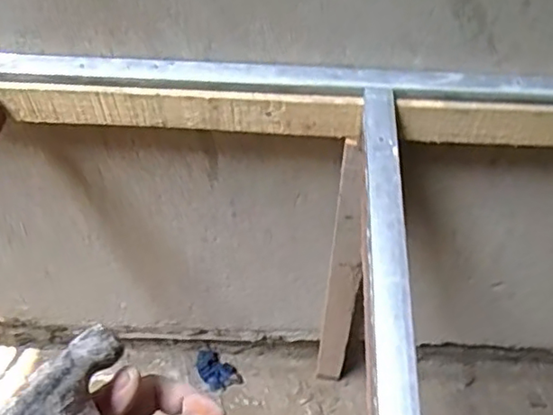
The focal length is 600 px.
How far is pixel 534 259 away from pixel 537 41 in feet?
1.570

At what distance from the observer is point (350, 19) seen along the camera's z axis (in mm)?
711

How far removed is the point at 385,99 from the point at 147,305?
78.5 cm

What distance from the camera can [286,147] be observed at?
2.869 ft

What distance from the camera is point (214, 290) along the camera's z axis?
123.1 centimetres

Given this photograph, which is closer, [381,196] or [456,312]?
[381,196]

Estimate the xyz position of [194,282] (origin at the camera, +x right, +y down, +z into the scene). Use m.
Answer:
(-0.165, 0.151, 1.214)

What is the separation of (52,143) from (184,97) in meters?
0.289

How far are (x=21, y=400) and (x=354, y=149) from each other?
0.579m

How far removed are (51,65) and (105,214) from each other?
0.356 meters

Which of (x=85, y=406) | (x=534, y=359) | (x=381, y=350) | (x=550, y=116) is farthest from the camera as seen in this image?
(x=534, y=359)

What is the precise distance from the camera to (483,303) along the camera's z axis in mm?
1176

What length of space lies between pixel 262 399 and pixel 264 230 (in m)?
0.571

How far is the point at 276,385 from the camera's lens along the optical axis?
57.42 inches

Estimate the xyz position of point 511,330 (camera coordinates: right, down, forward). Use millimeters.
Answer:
(500, 262, 1266)

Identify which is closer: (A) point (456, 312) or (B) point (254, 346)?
(A) point (456, 312)

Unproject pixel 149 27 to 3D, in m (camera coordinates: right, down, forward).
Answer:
(-0.157, -0.223, 0.744)

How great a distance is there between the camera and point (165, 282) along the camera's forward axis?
48.27 inches

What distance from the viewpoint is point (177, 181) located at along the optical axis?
97.5cm

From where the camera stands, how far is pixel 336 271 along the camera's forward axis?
1.057 meters

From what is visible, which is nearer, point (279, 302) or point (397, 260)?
point (397, 260)

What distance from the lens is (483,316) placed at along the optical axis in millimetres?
1208

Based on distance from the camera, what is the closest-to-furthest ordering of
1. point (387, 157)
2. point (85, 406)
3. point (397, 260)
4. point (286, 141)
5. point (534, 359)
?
1. point (85, 406)
2. point (397, 260)
3. point (387, 157)
4. point (286, 141)
5. point (534, 359)
